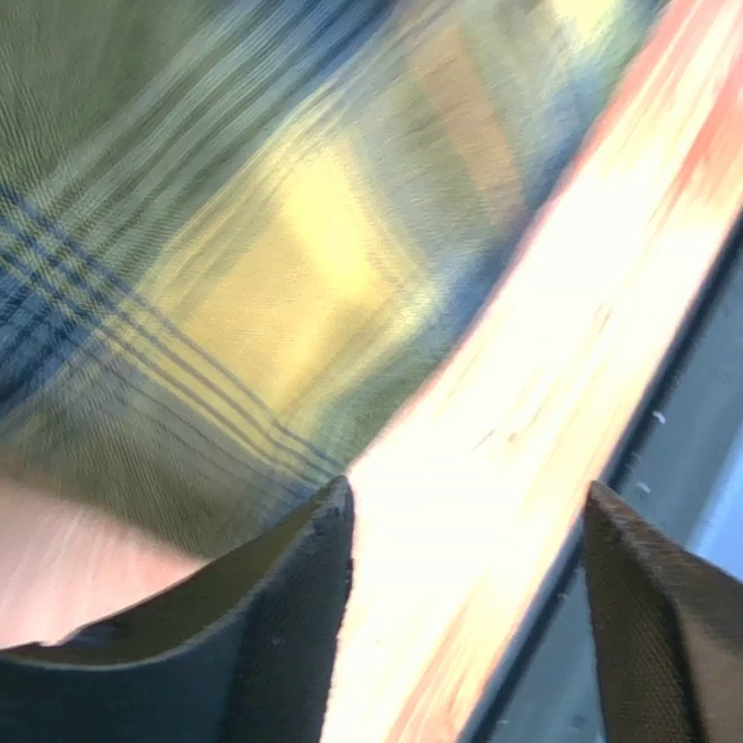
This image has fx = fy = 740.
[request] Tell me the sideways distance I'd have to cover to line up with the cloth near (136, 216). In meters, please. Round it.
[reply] About 0.07 meters to the left.
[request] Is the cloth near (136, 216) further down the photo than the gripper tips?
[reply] No.
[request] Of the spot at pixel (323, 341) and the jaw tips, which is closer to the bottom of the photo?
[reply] The jaw tips are nearer the bottom of the photo than the spot at pixel (323, 341).
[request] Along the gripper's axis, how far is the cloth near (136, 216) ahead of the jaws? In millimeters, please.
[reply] Approx. 40 millimeters.
